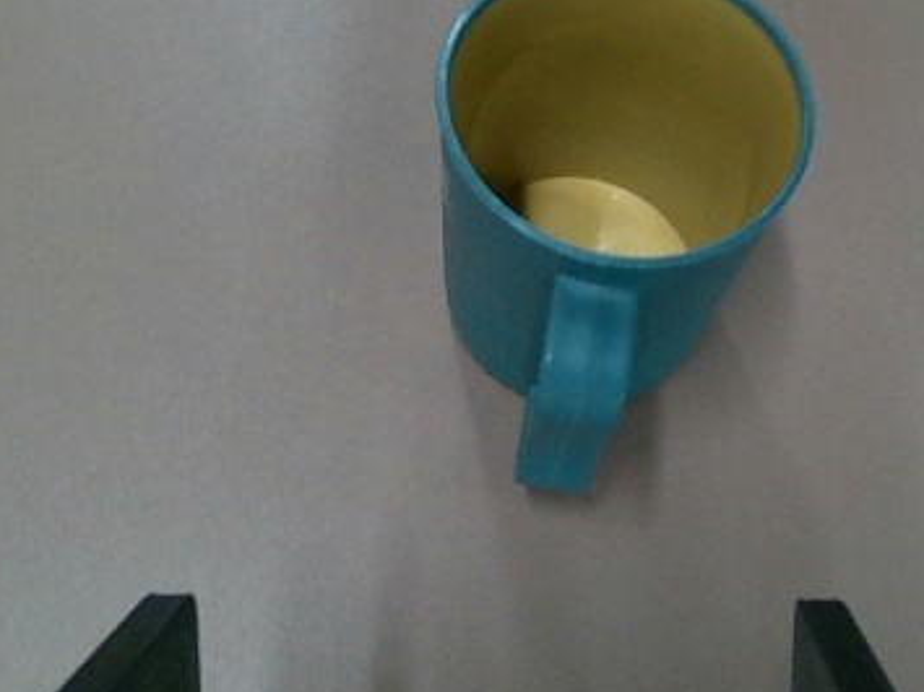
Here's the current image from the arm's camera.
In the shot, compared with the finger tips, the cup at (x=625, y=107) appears higher.
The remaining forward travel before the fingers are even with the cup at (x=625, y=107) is 11.4cm.
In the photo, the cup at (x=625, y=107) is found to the right of the gripper.
